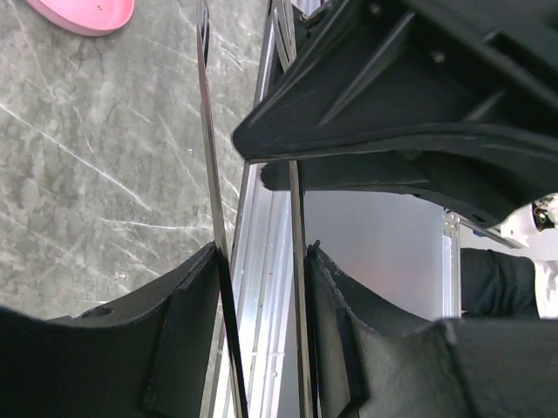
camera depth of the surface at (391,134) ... 11.4 centimeters.
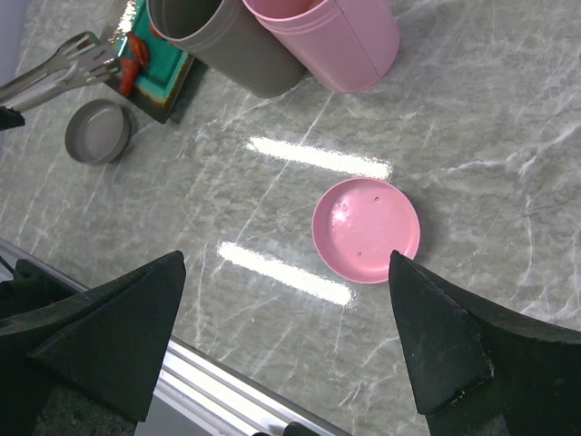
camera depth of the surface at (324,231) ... 39.8 centimeters.
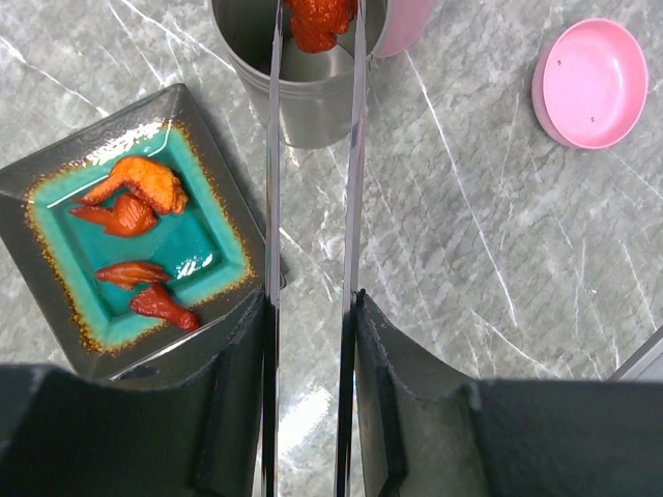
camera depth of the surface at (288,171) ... 38.6 centimeters.
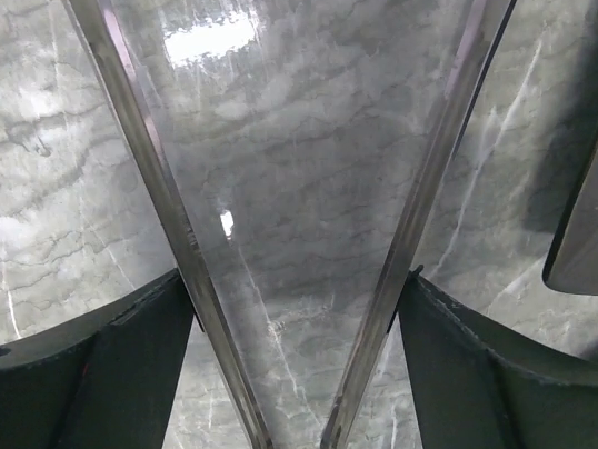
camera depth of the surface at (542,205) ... 14.5 centimeters.
